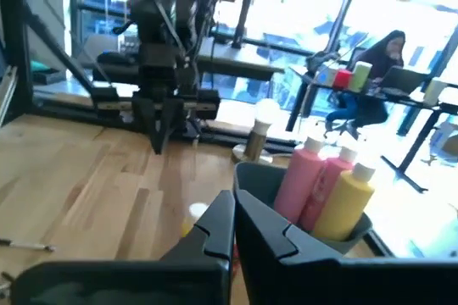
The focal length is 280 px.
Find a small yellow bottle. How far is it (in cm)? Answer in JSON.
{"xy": [352, 191], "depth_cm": 37.1}
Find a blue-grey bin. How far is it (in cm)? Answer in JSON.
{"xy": [258, 178], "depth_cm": 49.7}
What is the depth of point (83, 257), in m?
0.345
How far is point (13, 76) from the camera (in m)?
0.599
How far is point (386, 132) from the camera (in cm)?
352.8
